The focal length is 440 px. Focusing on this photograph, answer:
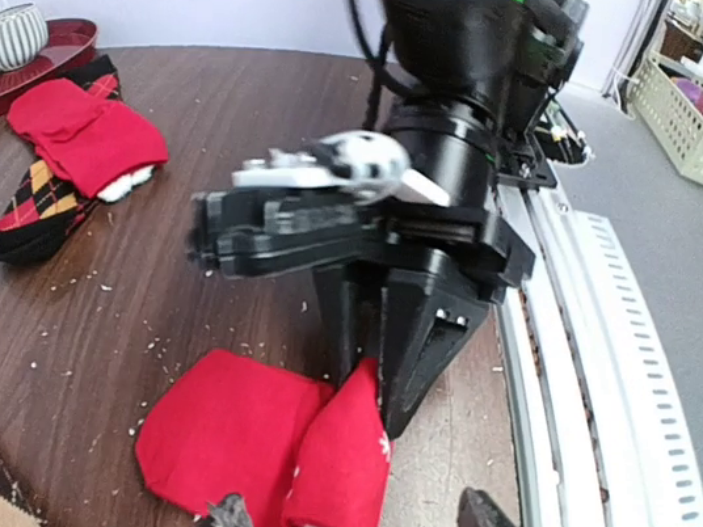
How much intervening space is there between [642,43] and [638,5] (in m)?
0.058

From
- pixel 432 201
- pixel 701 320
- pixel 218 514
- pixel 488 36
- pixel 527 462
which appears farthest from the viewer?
pixel 701 320

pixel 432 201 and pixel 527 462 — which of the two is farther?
pixel 527 462

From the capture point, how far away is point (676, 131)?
0.462m

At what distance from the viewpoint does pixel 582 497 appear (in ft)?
0.637

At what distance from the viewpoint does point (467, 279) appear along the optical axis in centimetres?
18.6

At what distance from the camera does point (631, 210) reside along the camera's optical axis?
14.75 inches

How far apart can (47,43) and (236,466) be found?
63.3 centimetres

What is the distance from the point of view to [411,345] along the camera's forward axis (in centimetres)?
16.9

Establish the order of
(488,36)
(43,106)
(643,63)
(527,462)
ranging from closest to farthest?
(488,36)
(527,462)
(43,106)
(643,63)

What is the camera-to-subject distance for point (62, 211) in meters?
0.266

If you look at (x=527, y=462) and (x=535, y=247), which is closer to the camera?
(x=527, y=462)

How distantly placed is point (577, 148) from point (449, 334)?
0.346m

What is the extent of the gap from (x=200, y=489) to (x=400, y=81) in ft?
0.704

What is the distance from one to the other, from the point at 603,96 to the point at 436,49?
58.3 centimetres

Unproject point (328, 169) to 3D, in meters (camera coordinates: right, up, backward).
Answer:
(-0.007, 0.028, -0.131)

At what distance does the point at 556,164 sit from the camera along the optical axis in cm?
40.4

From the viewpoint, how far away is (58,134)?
0.317m

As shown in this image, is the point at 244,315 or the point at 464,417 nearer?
the point at 464,417

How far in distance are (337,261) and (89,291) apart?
0.189m

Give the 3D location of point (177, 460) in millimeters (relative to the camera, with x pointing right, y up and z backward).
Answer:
(-79, -89, -176)

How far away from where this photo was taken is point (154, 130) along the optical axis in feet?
1.059

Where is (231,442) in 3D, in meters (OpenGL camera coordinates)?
(-0.056, -0.082, -0.187)
